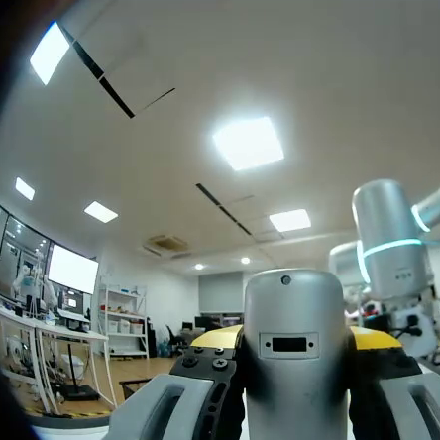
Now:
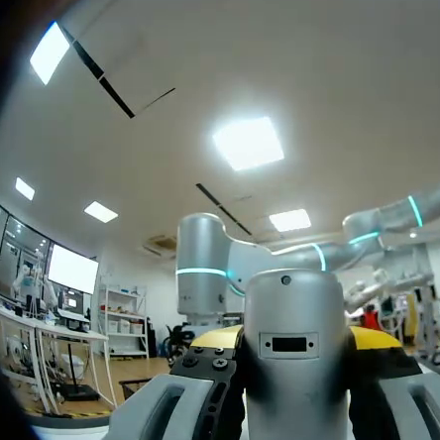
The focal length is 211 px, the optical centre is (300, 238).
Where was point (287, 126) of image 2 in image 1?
[287, 126]
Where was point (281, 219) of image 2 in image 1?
[282, 219]
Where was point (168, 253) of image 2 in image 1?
[169, 253]
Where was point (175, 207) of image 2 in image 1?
[175, 207]
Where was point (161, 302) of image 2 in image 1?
[161, 302]
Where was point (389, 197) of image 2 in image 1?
hidden
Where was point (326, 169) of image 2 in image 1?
[326, 170]
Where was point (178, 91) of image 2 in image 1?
[178, 91]
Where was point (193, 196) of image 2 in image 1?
[193, 196]
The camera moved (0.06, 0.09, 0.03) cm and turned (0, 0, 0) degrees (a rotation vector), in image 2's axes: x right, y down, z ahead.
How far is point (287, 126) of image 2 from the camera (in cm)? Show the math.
Match in image 1: (287, 126)
Lens distortion: too large to triangulate
Depth by eye ≈ 182.8 cm
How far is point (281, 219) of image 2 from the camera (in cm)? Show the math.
Match in image 1: (282, 219)
Lens distortion: small
With the camera's turn undone = (282, 219) rotated by (0, 0, 0) degrees = (282, 219)
Shift in x = 282 − 281 = 1 px, too small to triangulate
Depth by eye ≈ 352.1 cm
